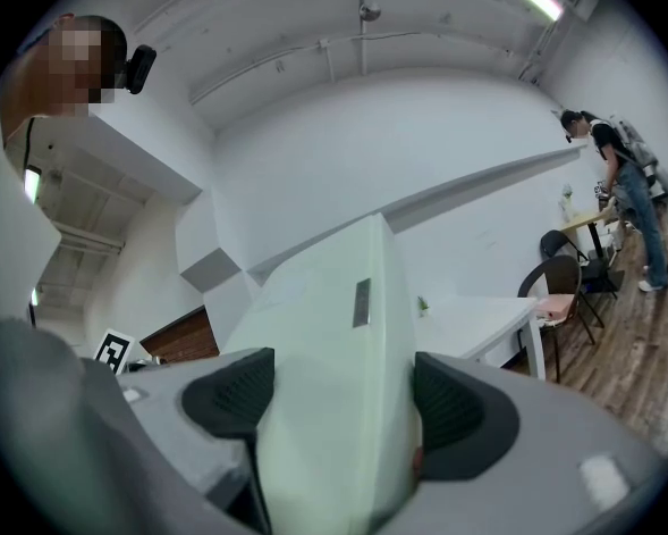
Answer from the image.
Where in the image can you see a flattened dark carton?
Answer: I can't see the flattened dark carton here.
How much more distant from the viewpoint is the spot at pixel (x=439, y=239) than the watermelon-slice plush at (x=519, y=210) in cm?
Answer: This photo doesn't show any watermelon-slice plush.
Locate any table with one point.
Answer: (x=476, y=317)
Who's closer to the camera, the spot at pixel (x=191, y=265) or the spot at pixel (x=479, y=340)?
Answer: The spot at pixel (x=479, y=340), by the look of it.
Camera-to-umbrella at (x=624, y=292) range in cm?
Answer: I'd need a view that shows the umbrella, and this one doesn't.
